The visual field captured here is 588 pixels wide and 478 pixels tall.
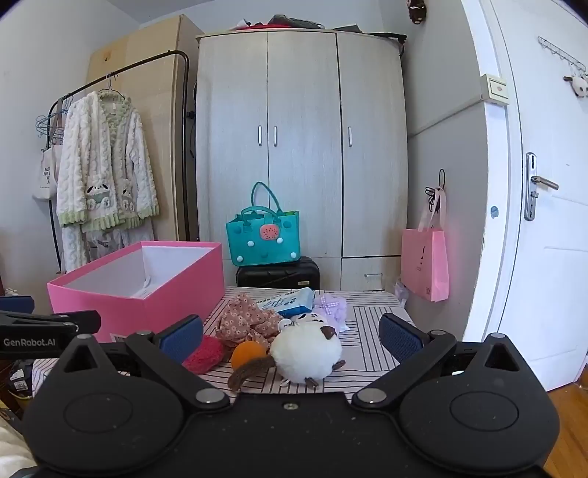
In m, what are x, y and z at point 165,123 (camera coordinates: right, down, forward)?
(-0.666, -0.705, 1.245)

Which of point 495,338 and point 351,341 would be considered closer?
point 495,338

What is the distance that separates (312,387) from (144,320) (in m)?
0.209

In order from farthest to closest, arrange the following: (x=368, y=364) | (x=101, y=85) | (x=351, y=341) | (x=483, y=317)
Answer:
(x=101, y=85) > (x=483, y=317) > (x=351, y=341) > (x=368, y=364)

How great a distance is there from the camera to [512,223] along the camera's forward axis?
2.113 feet

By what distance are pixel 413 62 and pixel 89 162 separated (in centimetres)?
156.8

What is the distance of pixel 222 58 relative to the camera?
3.535 feet

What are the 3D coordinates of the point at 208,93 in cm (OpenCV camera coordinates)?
(-39.4, -78.3, 112.8)

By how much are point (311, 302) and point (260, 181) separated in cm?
94.5

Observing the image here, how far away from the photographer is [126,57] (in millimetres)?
1132

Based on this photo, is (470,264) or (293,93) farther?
(293,93)

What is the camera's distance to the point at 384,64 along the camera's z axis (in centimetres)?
110.1

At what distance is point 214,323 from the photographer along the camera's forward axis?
443 millimetres

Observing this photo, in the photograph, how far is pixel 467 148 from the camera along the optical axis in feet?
2.388

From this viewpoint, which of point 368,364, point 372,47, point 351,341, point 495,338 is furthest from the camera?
point 372,47

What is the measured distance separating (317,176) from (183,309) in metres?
1.031

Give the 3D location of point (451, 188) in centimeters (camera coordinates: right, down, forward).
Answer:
(60.1, -24.7, 87.1)

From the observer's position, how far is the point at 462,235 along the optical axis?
80.5 cm

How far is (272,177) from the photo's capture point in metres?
1.246

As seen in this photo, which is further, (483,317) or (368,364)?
(483,317)

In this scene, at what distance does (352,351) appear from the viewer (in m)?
0.367

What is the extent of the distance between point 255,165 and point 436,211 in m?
0.820

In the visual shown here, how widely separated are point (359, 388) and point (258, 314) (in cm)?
16.1
